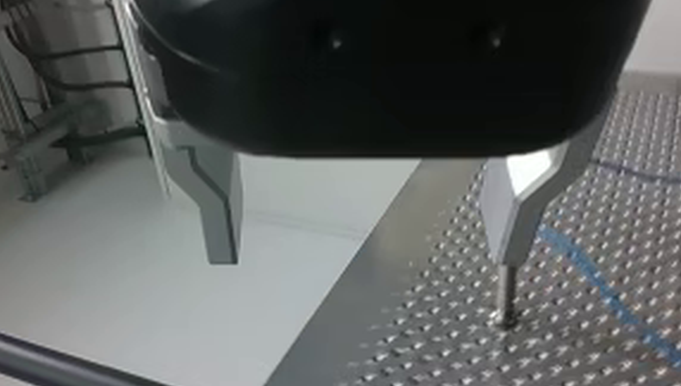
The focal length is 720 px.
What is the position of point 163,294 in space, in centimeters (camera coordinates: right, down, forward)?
(-41.3, 23.6, 166.5)

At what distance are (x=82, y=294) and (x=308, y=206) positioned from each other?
58.4 centimetres

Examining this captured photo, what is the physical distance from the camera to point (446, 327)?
20.30 inches

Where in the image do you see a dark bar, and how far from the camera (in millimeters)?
(39, 363), 551 millimeters

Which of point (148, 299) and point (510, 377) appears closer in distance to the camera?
point (510, 377)

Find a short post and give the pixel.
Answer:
(505, 299)

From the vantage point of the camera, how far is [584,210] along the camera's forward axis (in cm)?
63.1

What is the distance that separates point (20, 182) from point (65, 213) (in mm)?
284

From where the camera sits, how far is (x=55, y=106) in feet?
7.061

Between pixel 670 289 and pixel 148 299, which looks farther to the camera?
pixel 148 299

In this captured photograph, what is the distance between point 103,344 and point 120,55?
35.70 inches

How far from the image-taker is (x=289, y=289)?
1.648 metres

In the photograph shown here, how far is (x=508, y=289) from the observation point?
50.1 cm

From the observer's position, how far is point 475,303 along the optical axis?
53.6 cm

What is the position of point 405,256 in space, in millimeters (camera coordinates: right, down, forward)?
(54, 52, 593)

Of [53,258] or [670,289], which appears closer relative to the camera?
[670,289]

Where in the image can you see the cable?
[634,318]

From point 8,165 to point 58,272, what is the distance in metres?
0.401

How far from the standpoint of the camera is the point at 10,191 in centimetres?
214.8

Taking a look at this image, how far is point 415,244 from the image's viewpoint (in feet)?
1.992
